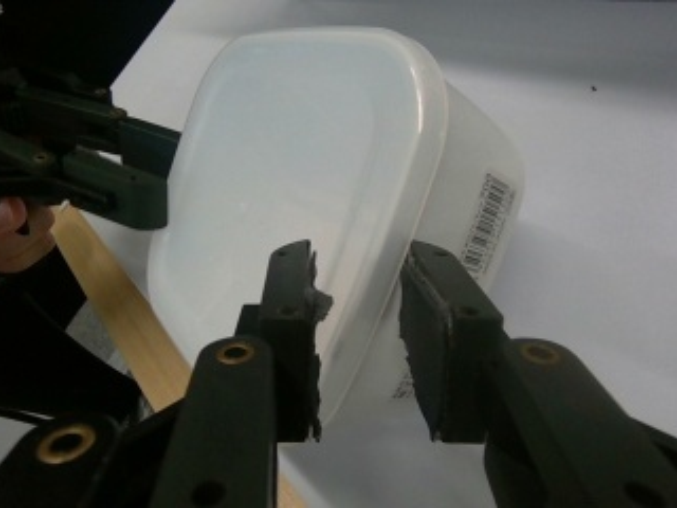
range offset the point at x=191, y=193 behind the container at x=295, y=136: 45 millimetres
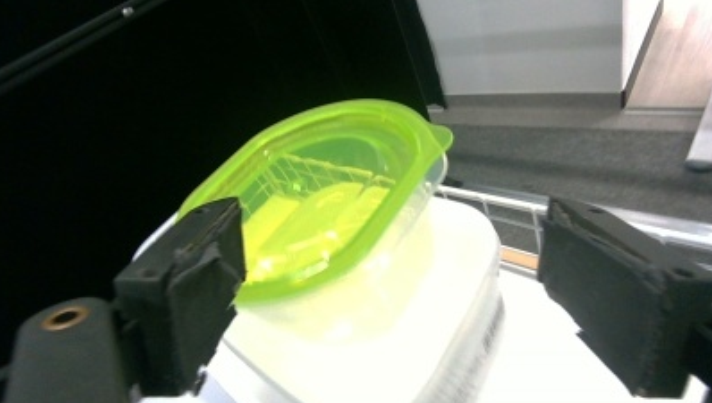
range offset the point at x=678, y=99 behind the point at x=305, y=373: 1203 millimetres
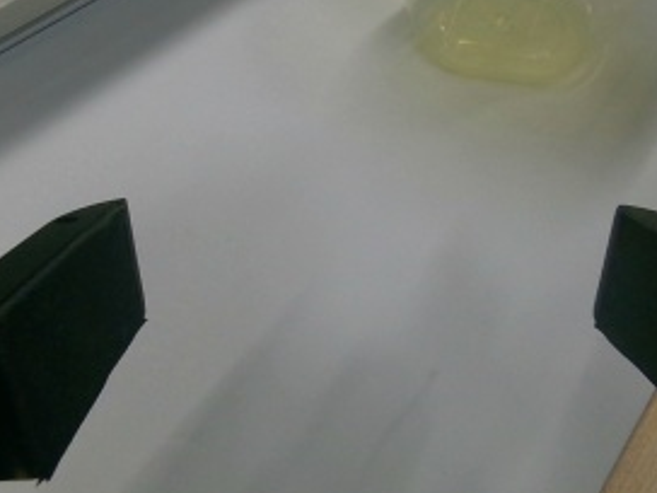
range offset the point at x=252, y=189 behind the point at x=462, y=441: 39 millimetres
